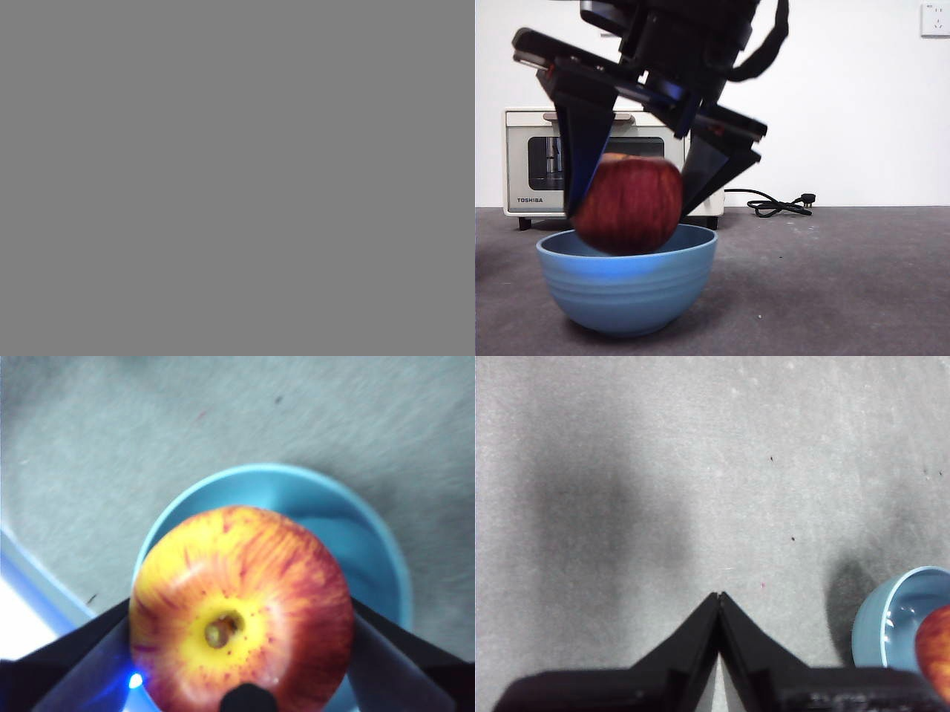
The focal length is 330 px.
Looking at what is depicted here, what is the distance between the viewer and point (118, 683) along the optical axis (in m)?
0.101

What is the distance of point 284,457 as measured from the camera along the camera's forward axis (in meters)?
0.204

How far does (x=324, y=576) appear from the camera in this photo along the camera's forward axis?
0.296 feet

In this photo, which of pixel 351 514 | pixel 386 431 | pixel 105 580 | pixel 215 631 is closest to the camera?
pixel 215 631

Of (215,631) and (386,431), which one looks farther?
(386,431)

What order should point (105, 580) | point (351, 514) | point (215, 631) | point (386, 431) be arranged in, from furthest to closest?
point (105, 580) > point (386, 431) > point (351, 514) > point (215, 631)

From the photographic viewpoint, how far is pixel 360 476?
7.74 inches

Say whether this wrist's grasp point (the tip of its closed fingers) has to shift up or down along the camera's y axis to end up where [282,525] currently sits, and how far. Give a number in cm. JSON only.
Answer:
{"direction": "up", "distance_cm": 2.8}

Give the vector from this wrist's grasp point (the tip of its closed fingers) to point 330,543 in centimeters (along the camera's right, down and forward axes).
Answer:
(4.6, -2.0, 4.4)

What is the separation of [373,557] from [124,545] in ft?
0.493

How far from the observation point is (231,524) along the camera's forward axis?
0.304 feet

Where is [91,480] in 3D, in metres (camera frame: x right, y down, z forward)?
(-0.101, -0.035, 0.224)

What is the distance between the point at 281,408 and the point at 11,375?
0.650 ft

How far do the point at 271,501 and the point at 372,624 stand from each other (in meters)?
0.092

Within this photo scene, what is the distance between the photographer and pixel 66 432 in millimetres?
230

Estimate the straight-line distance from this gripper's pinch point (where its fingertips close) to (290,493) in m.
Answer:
0.061

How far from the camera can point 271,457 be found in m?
0.205

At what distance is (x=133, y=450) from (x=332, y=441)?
0.415 ft

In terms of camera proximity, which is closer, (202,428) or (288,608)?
(288,608)

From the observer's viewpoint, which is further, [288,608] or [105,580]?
[105,580]

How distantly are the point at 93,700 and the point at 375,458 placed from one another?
0.181 m

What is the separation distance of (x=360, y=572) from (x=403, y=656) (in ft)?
0.279

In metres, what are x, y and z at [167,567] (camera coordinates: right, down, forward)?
(-0.021, 0.009, 0.092)

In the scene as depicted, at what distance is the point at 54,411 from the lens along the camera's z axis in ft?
0.763

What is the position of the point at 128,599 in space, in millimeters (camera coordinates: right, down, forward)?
(-39, 23, 114)

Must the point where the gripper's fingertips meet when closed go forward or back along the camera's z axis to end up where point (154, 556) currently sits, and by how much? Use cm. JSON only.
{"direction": "back", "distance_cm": 3.6}

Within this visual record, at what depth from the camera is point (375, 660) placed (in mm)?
97
